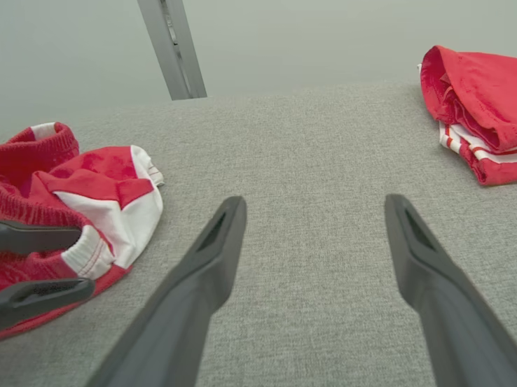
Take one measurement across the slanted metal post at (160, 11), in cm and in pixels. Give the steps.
True size ≈ 8.0 cm
Opposite edges: (143, 16), (183, 6)
Size in pixels = √((183 − 143)² + (16 − 6)²) = 41 px
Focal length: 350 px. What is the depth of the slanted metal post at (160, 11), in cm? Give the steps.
Depth = focal length × true size ÷ size in pixels = 350 × 8.0 ÷ 41 = 68.3 cm
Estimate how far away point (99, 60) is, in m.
0.692
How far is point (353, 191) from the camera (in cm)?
24.8
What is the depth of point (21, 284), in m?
0.143
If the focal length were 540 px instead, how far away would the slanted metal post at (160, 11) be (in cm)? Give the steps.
Depth = focal length × true size ÷ size in pixels = 540 × 8.0 ÷ 41 = 105.4 cm
